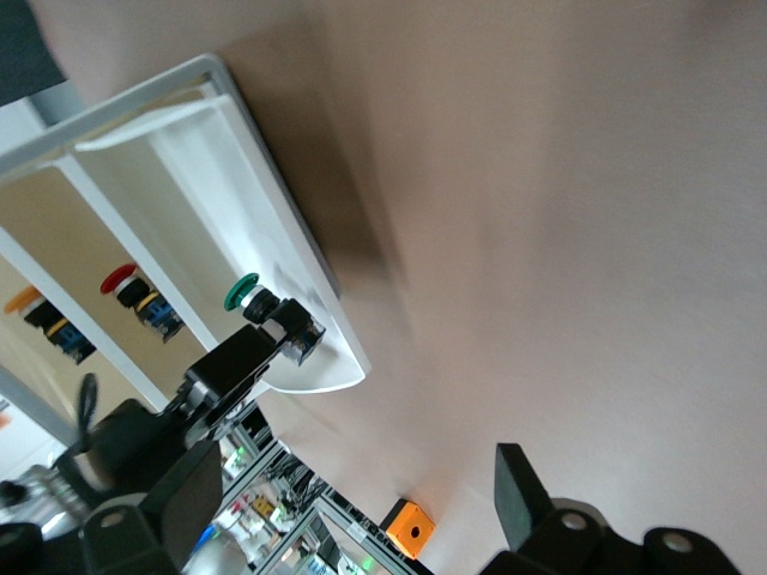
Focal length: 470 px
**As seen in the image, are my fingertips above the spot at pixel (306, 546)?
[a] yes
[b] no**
a

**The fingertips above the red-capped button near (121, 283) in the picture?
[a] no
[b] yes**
a

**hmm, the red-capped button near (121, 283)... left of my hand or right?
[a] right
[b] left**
b

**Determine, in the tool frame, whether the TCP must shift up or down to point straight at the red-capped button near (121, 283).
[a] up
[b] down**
a

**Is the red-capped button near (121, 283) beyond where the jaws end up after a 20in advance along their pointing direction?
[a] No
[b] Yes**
a

